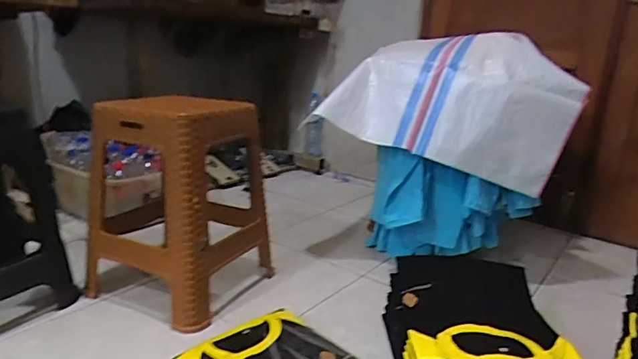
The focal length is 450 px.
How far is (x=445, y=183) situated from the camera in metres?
1.207

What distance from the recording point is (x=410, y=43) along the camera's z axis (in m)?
1.405

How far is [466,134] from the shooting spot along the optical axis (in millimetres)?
1214

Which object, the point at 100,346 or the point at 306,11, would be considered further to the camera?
the point at 306,11

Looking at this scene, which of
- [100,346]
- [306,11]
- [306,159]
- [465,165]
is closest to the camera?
[100,346]

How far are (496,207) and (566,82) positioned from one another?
0.389 m

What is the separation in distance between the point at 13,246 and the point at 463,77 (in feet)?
4.303

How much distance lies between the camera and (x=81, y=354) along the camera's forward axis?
87.2cm

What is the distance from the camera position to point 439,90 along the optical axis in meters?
1.405

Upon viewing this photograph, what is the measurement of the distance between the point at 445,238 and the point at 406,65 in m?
0.492

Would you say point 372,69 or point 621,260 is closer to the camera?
point 372,69

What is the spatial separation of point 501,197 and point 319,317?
1.985ft

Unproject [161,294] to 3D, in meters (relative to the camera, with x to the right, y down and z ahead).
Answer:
(-0.375, 0.273, 1.083)

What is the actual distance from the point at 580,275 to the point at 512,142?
49.5cm

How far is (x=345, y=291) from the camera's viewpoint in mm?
1138

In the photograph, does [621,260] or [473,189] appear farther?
[621,260]

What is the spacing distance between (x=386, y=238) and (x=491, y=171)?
1.261 ft

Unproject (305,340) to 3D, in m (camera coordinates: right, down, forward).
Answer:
(-0.025, 0.312, 0.881)

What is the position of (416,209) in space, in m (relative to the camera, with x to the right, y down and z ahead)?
(0.263, 0.082, 1.220)

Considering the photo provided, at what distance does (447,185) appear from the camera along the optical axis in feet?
3.961

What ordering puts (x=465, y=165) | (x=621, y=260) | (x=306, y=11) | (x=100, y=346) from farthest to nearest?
(x=306, y=11) > (x=621, y=260) > (x=465, y=165) > (x=100, y=346)

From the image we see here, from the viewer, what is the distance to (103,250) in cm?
100.5

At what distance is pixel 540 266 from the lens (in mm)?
1415
